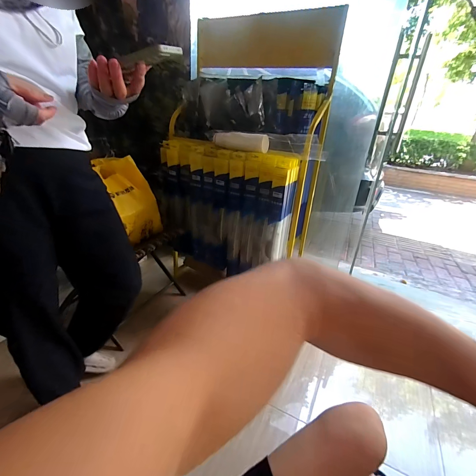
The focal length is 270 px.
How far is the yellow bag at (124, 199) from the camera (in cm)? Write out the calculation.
Edges: (107, 157), (148, 237)
True span ≈ 39.9 cm
Span in pixels = sqrt((148 - 107)^2 + (237 - 157)^2) = 90 px
Distance from the camera = focal length * true span / span in pixels = 270 * 39.9 / 90 = 119.7 cm
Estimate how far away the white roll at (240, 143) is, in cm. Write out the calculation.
Edges: (212, 139), (269, 144)
True span ≈ 23.3 cm
Span in pixels = sqrt((269 - 212)^2 + (144 - 139)^2) = 57 px
Distance from the camera = focal length * true span / span in pixels = 270 * 23.3 / 57 = 110.4 cm
